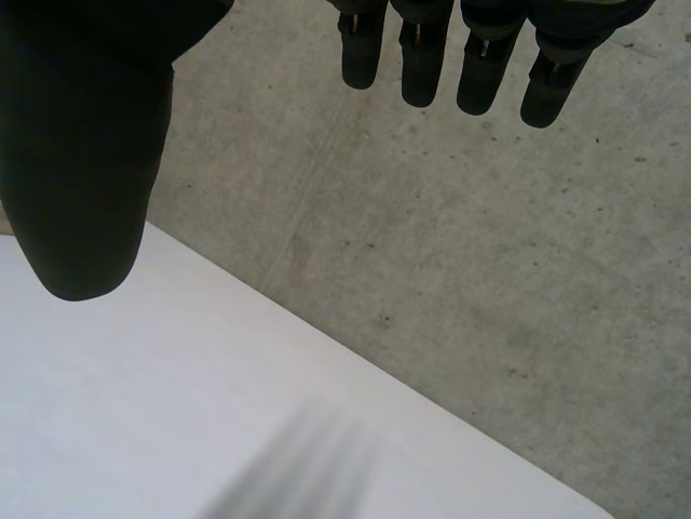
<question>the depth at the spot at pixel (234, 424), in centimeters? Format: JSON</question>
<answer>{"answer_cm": 41.1}</answer>
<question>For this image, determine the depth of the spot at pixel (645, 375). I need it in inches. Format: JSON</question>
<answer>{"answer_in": 22.8}</answer>
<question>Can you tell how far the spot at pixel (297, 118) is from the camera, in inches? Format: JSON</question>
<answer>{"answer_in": 27.2}</answer>
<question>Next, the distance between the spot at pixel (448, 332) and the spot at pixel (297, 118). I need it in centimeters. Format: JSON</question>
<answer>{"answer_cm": 41.6}</answer>
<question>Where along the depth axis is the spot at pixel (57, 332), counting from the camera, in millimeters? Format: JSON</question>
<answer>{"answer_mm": 414}</answer>
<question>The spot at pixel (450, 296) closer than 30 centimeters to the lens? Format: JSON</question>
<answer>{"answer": false}</answer>
